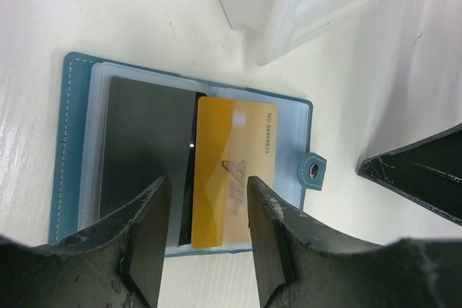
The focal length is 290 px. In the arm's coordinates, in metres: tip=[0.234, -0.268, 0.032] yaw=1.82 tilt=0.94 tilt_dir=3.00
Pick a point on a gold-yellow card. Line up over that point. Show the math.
Gold-yellow card: pixel (236, 129)
Going straight down, the gripper lands at: (196, 180)
Error right in the image ≈ 0.025 m
Error up in the image ≈ 0.028 m
Image right, in the arm's axes = (cos(yaw), sin(yaw)) = (cos(1.82), sin(1.82)) = (-0.247, 0.969)
Image up, in the arm's axes = (-sin(yaw), cos(yaw)) = (-0.969, -0.247)
Move = error right × image right + error up × image up = 0.025 × (-0.247, 0.969) + 0.028 × (-0.969, -0.247) = (-0.033, 0.017) m
Goal = tip + move = (0.234, -0.268) + (-0.033, 0.017) = (0.201, -0.251) m
Length of the move = √((-0.033)² + 0.017²) = 0.037 m
Already lined up (within 0.02 m)? 0.037 ≥ 0.02, so no
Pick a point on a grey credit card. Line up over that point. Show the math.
Grey credit card: pixel (151, 109)
Going straight down, the gripper lands at: (196, 180)
Error right in the image ≈ -0.023 m
Error up in the image ≈ 0.039 m
Image right, in the arm's axes = (cos(yaw), sin(yaw)) = (cos(1.82), sin(1.82)) = (-0.247, 0.969)
Image up, in the arm's axes = (-sin(yaw), cos(yaw)) = (-0.969, -0.247)
Move = error right × image right + error up × image up = -0.023 × (-0.247, 0.969) + 0.039 × (-0.969, -0.247) = (-0.032, -0.032) m
Goal = tip + move = (0.234, -0.268) + (-0.032, -0.032) = (0.202, -0.300) m
Length of the move = √((-0.032)² + (-0.032)²) = 0.045 m
Already lined up (within 0.02 m)? 0.045 ≥ 0.02, so no
